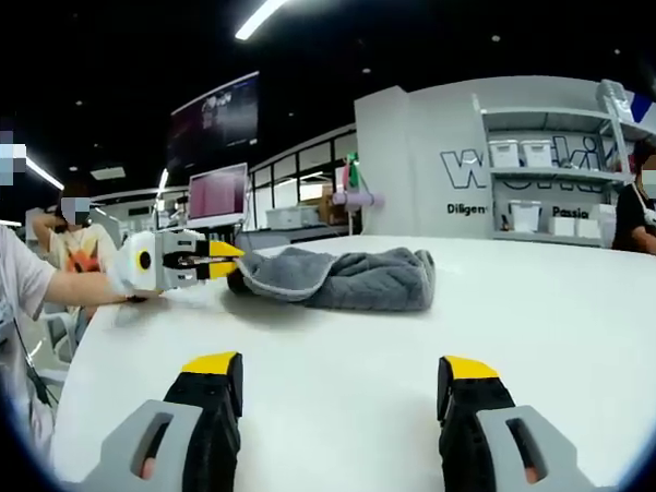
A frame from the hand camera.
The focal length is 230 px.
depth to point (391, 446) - 80mm
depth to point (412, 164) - 2656mm
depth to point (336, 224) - 3053mm
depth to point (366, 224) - 2982mm
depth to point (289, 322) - 249mm
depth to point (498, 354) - 135mm
